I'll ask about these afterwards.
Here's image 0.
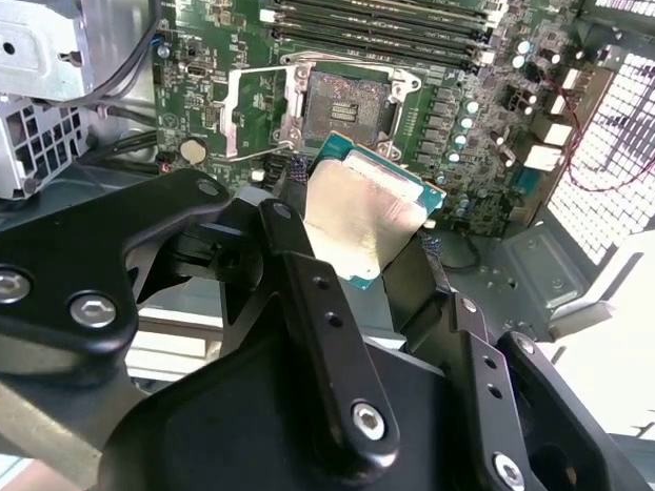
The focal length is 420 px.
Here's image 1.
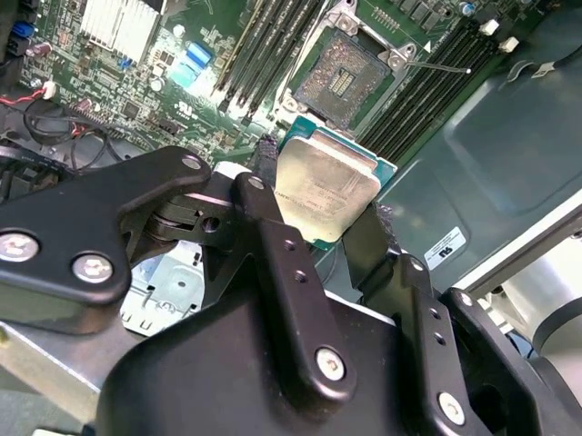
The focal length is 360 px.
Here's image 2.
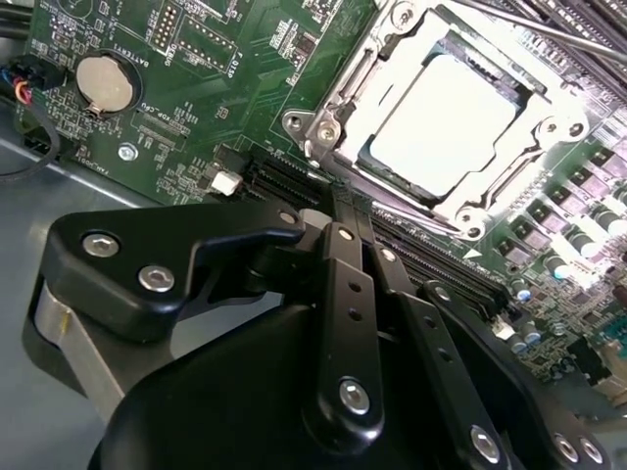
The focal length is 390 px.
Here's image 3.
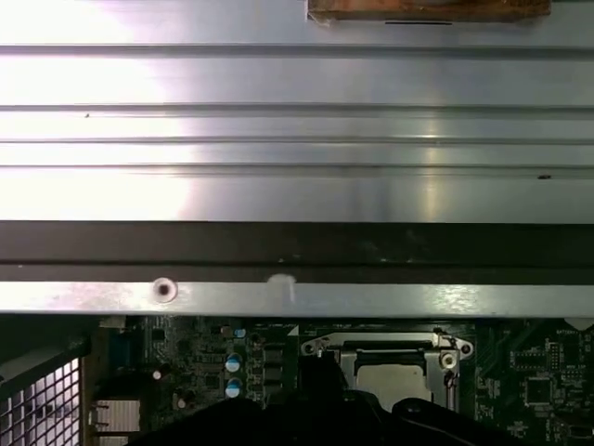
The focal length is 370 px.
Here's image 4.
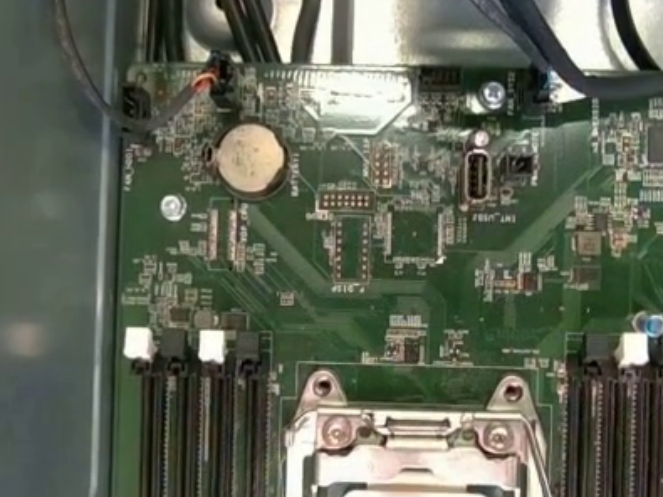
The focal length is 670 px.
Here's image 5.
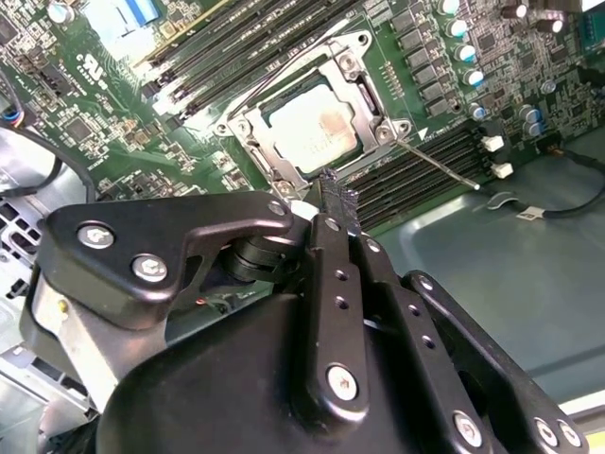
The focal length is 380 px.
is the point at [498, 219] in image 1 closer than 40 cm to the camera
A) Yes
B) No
A) Yes

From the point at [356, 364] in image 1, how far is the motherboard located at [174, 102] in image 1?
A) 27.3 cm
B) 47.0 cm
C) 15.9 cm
A) 27.3 cm

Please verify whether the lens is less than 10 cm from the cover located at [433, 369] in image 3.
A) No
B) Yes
A) No

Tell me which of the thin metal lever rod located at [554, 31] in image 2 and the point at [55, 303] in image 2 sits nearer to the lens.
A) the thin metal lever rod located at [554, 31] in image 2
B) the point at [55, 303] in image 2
B) the point at [55, 303] in image 2

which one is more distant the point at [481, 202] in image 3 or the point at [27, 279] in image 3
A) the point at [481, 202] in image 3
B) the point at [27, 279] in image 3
A) the point at [481, 202] in image 3

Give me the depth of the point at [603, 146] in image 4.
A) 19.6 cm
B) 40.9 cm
A) 19.6 cm

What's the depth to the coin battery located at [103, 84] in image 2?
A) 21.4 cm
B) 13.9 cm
B) 13.9 cm

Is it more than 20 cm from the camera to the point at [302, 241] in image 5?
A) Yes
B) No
B) No

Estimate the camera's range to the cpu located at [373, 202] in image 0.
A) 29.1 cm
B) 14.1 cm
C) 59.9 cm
B) 14.1 cm

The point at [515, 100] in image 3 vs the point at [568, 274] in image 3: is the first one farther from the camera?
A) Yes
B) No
A) Yes

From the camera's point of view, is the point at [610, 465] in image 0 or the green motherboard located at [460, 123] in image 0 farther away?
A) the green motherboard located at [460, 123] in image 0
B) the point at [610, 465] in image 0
A) the green motherboard located at [460, 123] in image 0

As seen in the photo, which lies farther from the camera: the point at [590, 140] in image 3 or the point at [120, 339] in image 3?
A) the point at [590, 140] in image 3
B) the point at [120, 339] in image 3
A) the point at [590, 140] in image 3

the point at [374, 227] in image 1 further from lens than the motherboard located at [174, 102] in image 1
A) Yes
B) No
B) No

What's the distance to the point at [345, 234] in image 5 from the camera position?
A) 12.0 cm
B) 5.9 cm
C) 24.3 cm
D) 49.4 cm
A) 12.0 cm

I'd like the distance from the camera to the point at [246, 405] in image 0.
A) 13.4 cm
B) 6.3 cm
B) 6.3 cm

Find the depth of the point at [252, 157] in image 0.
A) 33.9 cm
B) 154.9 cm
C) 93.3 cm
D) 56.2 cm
A) 33.9 cm

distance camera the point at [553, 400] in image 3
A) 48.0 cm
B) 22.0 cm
B) 22.0 cm

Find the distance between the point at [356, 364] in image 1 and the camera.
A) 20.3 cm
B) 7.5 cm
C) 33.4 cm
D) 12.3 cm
B) 7.5 cm

